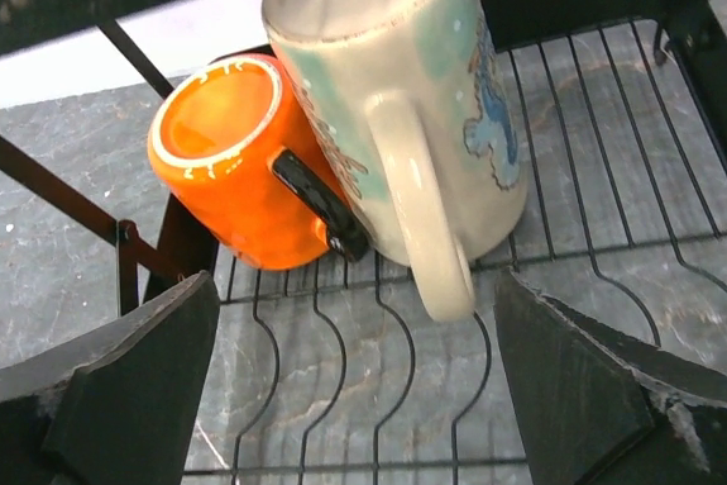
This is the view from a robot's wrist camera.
Measured directly from the gripper's fingertips, is the tall cream mug at pixel [372, 8] more than 2 in away? Return a boolean.
true
Given the orange mug at pixel [238, 160], is the tall cream mug at pixel [372, 8] left or right of it in the image?
right
In image coordinates, must the orange mug at pixel [238, 160] move up or down to reach the tall cream mug at pixel [372, 8]?
up
Is 1.6 in forward too short, in the sense that the gripper's fingertips would stop short of the orange mug at pixel [238, 160]? Return a boolean.
true
